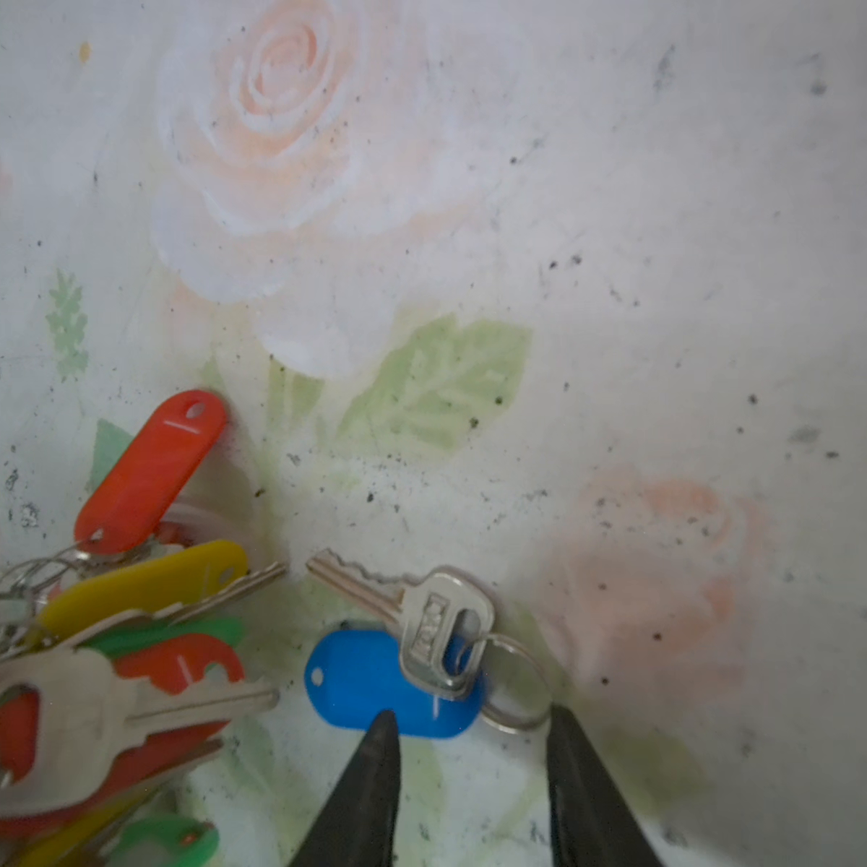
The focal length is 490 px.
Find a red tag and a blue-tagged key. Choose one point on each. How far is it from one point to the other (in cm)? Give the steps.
Red tag: pixel (122, 513), depth ≈ 12.6 cm
Blue-tagged key: pixel (353, 681), depth ≈ 12.2 cm
Difference across the image ≈ 7.3 cm
Depth difference = 12.6 - 12.2 = 0.4 cm
Total distance = sqrt(difference across the image^2 + depth difference^2) = sqrt(7.3^2 + 0.4^2) = 7.3 cm
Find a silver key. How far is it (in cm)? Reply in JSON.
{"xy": [421, 606], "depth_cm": 11.4}
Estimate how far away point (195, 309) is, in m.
0.14
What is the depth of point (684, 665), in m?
0.10
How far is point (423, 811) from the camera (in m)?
0.12
